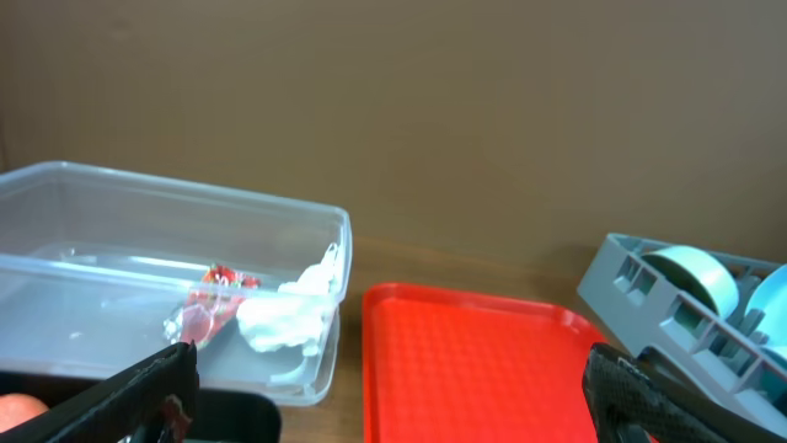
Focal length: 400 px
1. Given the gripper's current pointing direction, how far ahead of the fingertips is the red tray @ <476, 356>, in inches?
about 9.8 inches
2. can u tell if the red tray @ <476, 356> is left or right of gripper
right
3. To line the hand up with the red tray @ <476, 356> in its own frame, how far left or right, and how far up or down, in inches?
right 3.5 inches, down 9.5 inches
